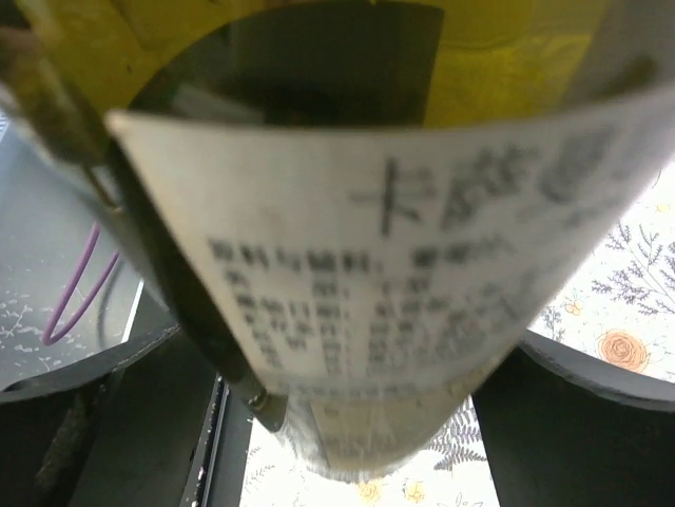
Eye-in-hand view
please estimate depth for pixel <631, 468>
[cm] About 6.1 centimetres.
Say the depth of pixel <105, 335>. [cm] About 46.9 centimetres.
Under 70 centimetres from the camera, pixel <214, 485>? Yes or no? Yes.
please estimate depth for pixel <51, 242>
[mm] About 547 millimetres.
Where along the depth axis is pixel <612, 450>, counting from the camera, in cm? About 6.4 centimetres.
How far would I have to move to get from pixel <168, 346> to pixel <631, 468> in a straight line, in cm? About 9.7 centimetres.
